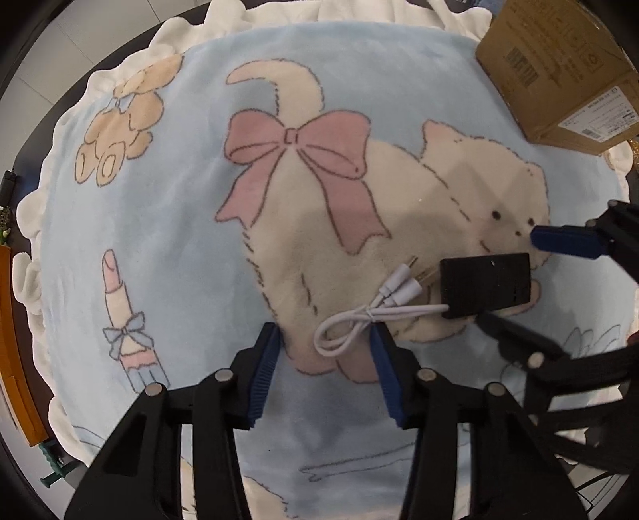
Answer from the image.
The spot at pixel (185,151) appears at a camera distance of 12.5 centimetres.
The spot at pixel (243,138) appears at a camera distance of 12.7 centimetres.
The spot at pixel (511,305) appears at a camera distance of 11.6 centimetres.
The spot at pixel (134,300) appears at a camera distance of 11.6 centimetres.
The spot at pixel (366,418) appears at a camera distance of 11.7 centimetres.
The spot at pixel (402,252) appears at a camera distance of 12.5 centimetres.
